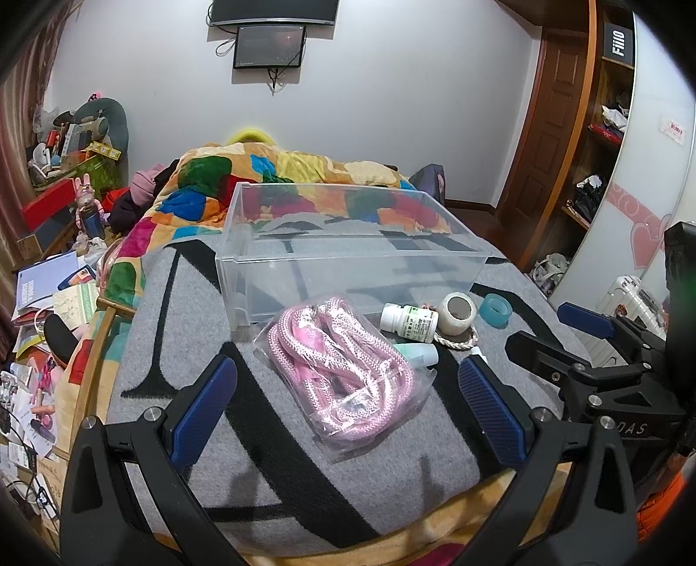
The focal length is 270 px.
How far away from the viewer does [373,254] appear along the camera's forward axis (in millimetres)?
208

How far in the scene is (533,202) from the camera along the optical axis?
1792 millimetres

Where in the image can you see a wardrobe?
(609, 174)

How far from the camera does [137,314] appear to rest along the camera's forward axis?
20.7cm

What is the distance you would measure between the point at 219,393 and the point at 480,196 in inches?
104.99

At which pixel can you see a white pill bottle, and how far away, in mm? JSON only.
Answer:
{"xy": [409, 321], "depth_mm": 223}

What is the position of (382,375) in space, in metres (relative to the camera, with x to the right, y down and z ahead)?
(0.024, 0.064, 0.174)

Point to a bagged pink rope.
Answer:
[343,370]

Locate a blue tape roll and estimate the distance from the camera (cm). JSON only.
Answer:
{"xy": [494, 308], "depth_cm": 27.7}

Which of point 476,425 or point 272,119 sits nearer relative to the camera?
point 476,425

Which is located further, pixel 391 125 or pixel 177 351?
pixel 391 125

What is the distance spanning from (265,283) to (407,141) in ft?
6.283

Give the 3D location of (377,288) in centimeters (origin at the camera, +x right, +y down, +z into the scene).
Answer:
(2.6, 0.7, 23.6)

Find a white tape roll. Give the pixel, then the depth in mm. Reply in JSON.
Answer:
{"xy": [457, 307], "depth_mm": 253}

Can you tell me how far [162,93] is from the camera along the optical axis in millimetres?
1020

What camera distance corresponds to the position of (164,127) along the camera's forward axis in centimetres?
116.9

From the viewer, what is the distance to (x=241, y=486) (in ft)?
0.393

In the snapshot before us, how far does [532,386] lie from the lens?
0.672 feet

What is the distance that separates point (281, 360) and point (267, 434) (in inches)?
2.18

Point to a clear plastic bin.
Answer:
(348, 261)

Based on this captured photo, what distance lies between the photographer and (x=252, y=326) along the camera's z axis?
8.79 inches

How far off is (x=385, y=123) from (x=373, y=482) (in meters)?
1.926
